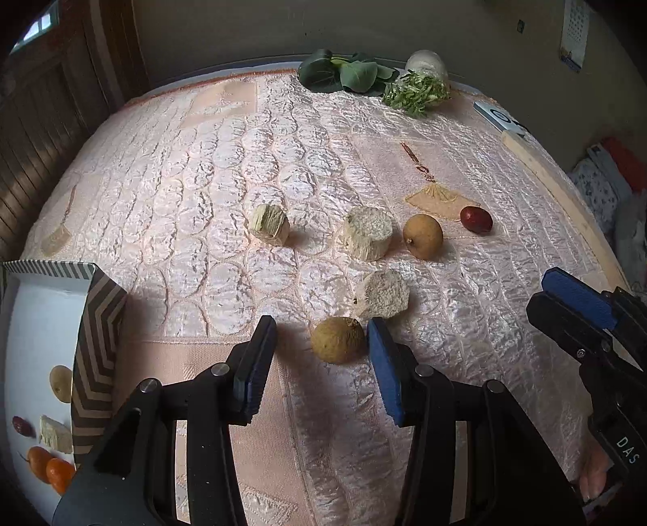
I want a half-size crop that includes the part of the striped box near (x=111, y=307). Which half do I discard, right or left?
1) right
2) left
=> 1)
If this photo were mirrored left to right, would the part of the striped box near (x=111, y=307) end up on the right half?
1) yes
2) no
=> 1)
